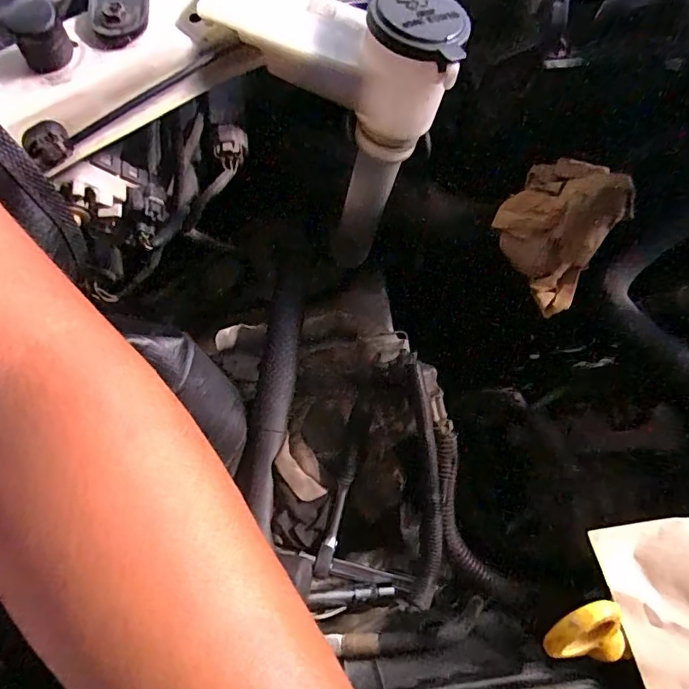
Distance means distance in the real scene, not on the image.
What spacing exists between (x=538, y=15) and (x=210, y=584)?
340mm

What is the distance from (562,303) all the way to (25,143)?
0.335m

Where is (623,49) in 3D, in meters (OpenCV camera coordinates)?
(0.165, -0.174, 0.292)

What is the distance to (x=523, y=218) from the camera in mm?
334

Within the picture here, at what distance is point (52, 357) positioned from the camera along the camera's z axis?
0.162m

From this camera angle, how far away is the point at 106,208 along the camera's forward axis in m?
0.284

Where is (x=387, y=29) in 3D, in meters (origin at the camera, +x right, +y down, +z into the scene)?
(0.021, -0.152, 0.239)

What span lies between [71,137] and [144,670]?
0.778 ft

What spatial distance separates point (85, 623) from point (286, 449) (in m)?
0.227

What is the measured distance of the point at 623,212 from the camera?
12.74 inches

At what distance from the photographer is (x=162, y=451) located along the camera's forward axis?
16.6 centimetres

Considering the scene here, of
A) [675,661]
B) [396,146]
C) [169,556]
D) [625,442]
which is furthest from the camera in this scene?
[625,442]

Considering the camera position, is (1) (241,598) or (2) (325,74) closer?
(1) (241,598)

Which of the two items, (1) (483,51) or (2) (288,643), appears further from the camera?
(1) (483,51)

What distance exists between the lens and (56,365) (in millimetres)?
161

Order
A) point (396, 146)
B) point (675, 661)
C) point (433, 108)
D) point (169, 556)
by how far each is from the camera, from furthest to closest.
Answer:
point (396, 146) → point (433, 108) → point (675, 661) → point (169, 556)

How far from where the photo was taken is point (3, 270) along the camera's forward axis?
0.159 m

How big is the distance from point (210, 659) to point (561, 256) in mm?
304

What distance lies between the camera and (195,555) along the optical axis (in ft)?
0.511

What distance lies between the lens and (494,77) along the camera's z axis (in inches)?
12.99

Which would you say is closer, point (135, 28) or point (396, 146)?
point (135, 28)

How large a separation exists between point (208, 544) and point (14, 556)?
2.38 inches

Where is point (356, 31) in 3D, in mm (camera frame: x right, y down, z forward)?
(6, -171, 269)
